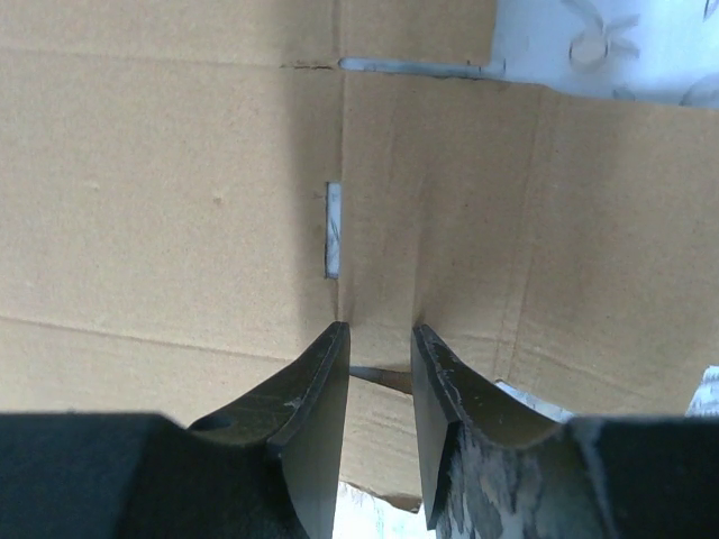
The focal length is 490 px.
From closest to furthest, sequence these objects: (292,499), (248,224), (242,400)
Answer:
(292,499) < (242,400) < (248,224)

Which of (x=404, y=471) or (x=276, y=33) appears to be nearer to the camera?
(x=276, y=33)

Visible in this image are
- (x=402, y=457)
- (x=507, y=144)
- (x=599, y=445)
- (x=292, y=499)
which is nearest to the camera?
(x=599, y=445)

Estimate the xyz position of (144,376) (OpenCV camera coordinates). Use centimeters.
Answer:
(-7.7, 3.8, 17.7)

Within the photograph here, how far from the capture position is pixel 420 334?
0.13m

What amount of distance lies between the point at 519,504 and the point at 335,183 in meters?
0.11

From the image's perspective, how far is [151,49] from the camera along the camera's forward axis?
134 millimetres

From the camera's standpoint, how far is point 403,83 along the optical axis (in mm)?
125

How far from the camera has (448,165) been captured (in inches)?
5.12

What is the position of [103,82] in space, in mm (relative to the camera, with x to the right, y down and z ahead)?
(-72, -53, 140)

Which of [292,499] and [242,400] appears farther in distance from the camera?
[242,400]

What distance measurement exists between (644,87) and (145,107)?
0.432 feet

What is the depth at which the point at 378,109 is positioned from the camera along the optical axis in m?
0.13

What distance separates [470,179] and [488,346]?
0.172 feet

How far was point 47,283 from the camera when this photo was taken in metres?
0.17

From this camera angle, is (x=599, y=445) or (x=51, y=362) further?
(x=51, y=362)

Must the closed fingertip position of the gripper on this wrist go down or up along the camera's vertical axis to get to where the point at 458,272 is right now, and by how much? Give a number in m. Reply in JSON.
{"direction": "up", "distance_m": 0.019}

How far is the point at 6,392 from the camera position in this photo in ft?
0.64

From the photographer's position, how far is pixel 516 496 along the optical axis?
0.152 feet

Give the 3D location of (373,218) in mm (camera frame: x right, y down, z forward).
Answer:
(4, -15, 139)

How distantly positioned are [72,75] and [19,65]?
16mm

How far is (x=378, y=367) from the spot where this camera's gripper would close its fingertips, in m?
0.01

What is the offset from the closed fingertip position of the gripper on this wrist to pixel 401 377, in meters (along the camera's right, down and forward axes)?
(0.007, 0.015, 0.007)

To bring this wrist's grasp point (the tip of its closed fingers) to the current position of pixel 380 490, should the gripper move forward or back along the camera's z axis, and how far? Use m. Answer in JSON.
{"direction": "forward", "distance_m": 0.027}

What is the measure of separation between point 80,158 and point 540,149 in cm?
13.4

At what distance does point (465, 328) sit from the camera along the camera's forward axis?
14.7cm
